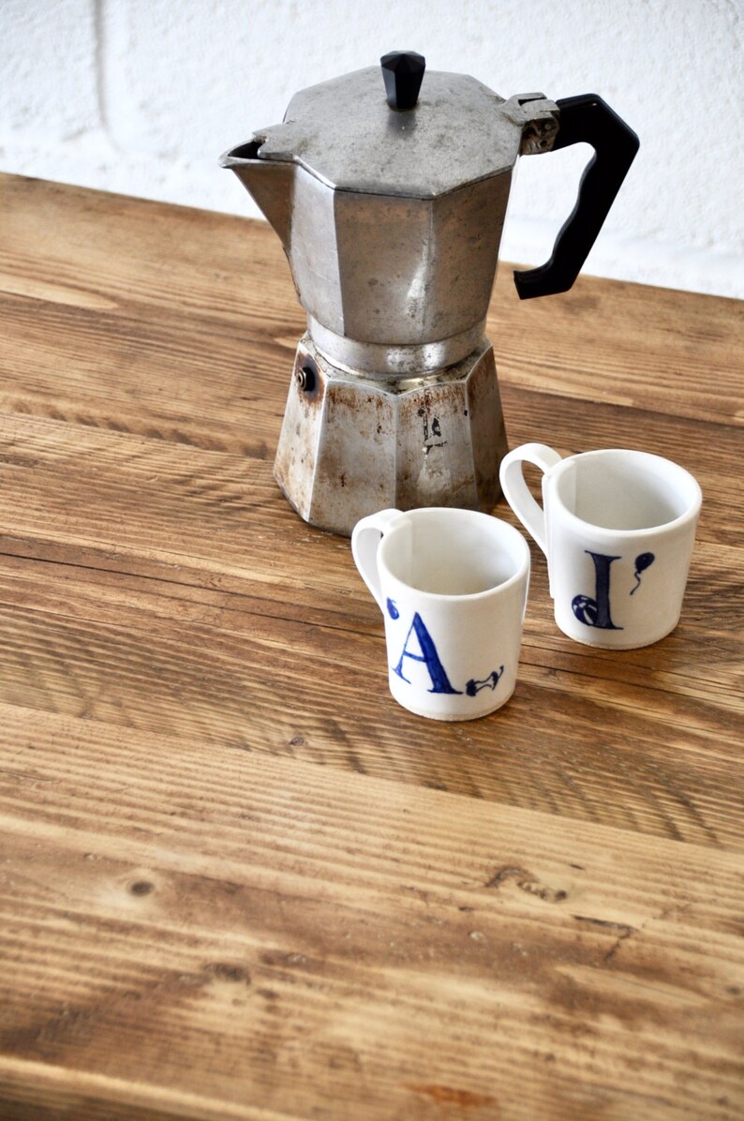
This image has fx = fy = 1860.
[request] Checking: how far is the black plastic handle at (590, 189) from my camera right now, in inches?
[reply] 29.2 inches
[request] Could you check if the moka pot spout is closer to the camera than 20 inches? Yes or no?
[reply] no
[request] Tell me how far into the scene the moka pot base sits, measured from the camera. Measure in inches.
[reply] 29.4 inches
[request] I'd like the distance from the camera to the white espresso cup at (446, 605). Measure in inches.
[reply] 26.0 inches
[request] I want the depth gap: how far behind pixel (445, 408) is pixel (592, 43), in inches?
[reply] 8.2 inches
[request] What distance separates the stovetop espresso maker from the camera, in inches?
[reply] 27.5 inches
[request] Depth to the cup handle at (522, 490), please. Measure in inches.
[reply] 29.3 inches
